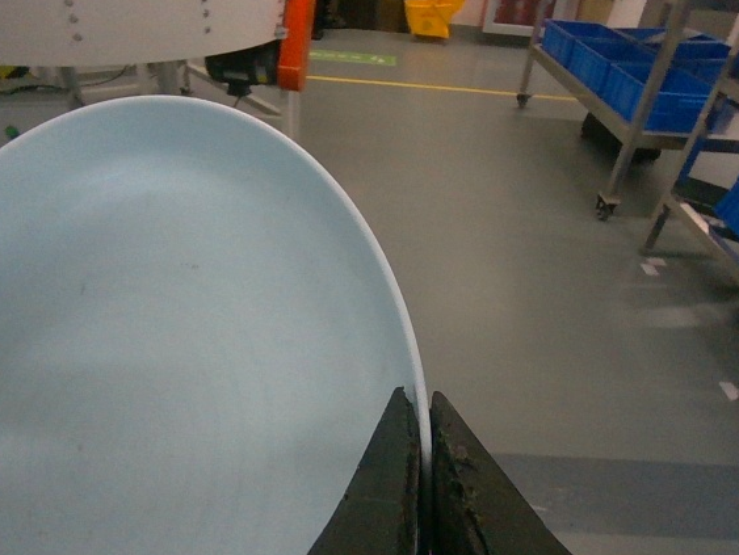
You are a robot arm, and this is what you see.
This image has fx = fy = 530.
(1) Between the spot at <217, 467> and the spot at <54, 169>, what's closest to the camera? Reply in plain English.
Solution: Pretty sure it's the spot at <217, 467>.
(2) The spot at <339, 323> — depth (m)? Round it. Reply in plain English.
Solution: It's 0.12 metres away.
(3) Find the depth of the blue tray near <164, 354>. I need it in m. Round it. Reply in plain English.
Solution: It's roughly 0.13 metres from the lens.
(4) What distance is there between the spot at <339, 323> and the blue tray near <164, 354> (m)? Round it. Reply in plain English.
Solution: Around 0.05 metres.
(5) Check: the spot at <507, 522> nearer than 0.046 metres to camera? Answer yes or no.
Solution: No
